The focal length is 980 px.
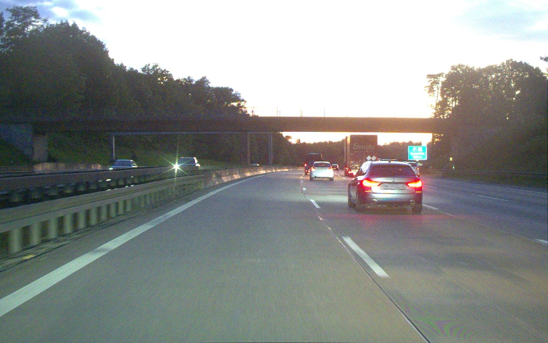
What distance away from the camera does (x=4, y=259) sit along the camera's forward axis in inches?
559

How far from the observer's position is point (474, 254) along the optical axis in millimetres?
15483

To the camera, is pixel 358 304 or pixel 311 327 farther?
pixel 358 304

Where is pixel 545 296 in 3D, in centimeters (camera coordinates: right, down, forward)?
(301, 140, 1078)

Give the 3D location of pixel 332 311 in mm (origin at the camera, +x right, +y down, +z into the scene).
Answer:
(589, 1386, 9488)

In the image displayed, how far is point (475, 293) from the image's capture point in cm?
1101

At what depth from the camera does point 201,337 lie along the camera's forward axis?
26.8 ft

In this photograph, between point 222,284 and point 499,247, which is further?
point 499,247

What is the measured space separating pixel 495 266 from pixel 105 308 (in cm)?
641

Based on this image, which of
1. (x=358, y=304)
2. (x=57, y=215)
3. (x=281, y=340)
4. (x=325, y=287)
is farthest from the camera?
(x=57, y=215)

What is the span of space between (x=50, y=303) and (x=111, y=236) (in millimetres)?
7987

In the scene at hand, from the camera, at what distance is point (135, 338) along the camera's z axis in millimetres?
8018

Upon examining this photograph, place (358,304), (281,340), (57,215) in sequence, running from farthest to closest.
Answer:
(57,215), (358,304), (281,340)

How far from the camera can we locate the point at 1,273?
1223cm

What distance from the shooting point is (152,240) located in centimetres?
1718

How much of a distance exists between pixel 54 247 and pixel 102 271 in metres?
3.51

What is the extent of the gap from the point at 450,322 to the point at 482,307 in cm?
115

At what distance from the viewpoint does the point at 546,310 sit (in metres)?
9.76

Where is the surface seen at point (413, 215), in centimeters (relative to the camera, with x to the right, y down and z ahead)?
(375, 124, 2590)

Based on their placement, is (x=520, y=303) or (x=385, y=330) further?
(x=520, y=303)

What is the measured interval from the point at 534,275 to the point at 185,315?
18.4 ft

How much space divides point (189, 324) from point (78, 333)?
1004mm

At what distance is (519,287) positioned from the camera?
38.0 feet
